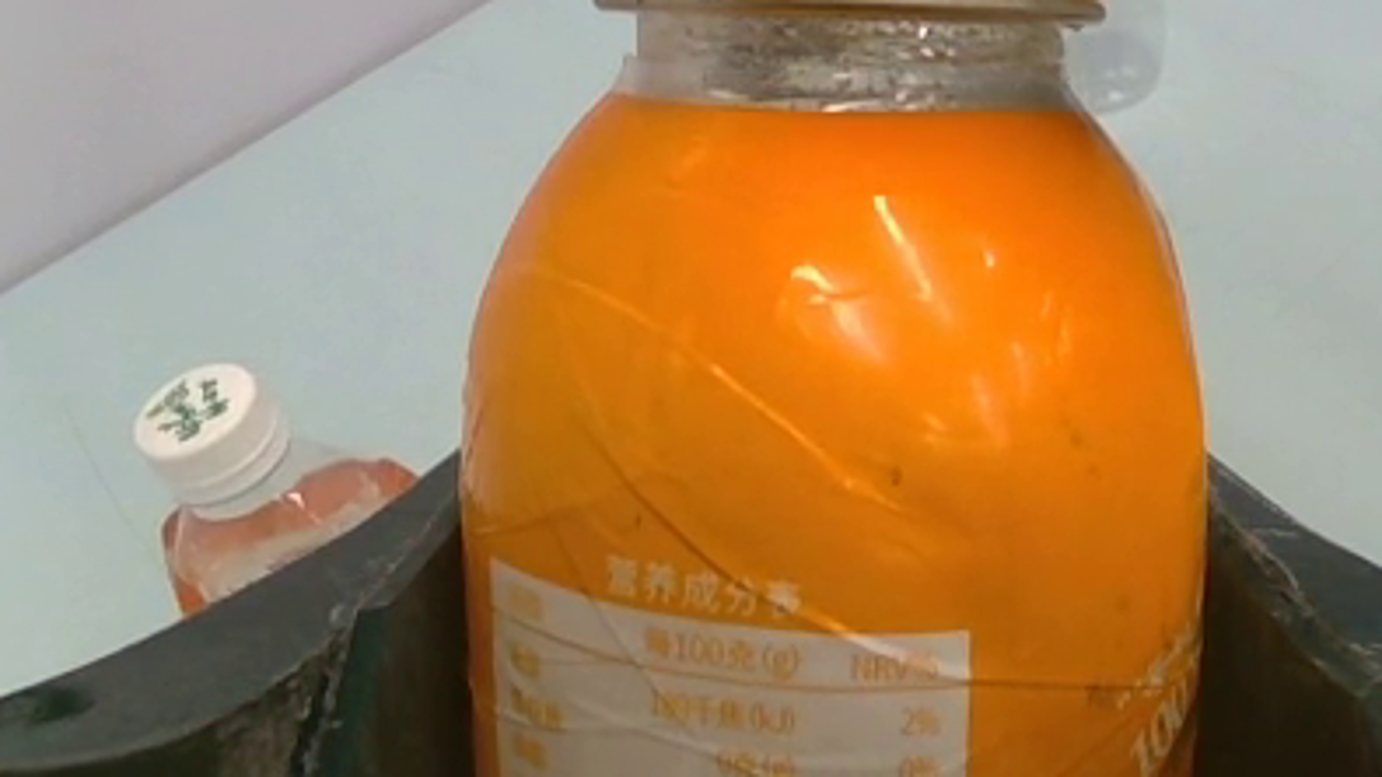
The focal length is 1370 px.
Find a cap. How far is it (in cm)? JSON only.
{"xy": [211, 428], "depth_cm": 30.8}
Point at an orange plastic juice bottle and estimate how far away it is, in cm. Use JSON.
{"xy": [834, 428], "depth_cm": 8.8}
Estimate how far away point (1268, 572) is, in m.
0.102
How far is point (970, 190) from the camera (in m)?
0.096
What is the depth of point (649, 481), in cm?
9.1
